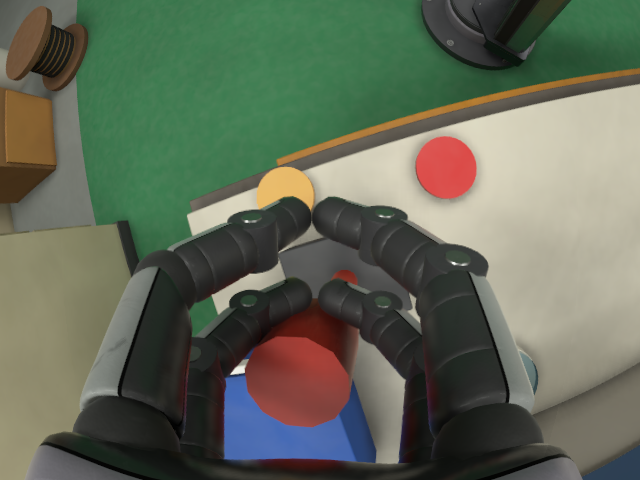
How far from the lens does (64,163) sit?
1.410m

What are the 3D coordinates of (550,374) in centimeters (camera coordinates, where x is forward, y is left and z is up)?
(29.6, -26.9, -15.7)

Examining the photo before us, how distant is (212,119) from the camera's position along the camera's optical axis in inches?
48.02

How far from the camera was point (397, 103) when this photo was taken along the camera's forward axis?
1.091m

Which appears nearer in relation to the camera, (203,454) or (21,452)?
(203,454)

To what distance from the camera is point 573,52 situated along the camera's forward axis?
0.922 metres

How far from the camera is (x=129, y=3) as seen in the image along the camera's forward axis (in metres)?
1.247

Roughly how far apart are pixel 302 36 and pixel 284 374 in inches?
51.99

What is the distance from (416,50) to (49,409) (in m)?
1.769

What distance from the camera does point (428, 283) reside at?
78 millimetres

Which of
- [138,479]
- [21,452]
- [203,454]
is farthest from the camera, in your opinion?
[21,452]

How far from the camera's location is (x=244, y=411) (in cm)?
26.5

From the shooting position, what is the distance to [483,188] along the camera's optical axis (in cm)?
29.5

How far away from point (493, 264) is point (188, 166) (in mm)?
1239

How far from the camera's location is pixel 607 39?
869 mm

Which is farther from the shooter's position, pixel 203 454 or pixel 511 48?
pixel 511 48

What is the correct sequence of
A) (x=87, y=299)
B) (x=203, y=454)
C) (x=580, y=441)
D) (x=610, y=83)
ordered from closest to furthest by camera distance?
(x=203, y=454) < (x=580, y=441) < (x=610, y=83) < (x=87, y=299)

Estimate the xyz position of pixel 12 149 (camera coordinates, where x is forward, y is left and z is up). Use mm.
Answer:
(1114, 1572, 463)

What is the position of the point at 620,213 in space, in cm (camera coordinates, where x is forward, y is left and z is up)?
(26.4, -34.3, 3.0)

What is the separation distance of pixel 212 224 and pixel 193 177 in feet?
3.348

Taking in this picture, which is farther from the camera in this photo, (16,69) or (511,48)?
(16,69)

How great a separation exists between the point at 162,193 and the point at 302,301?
1.355 metres

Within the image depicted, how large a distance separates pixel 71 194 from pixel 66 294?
31.38 inches
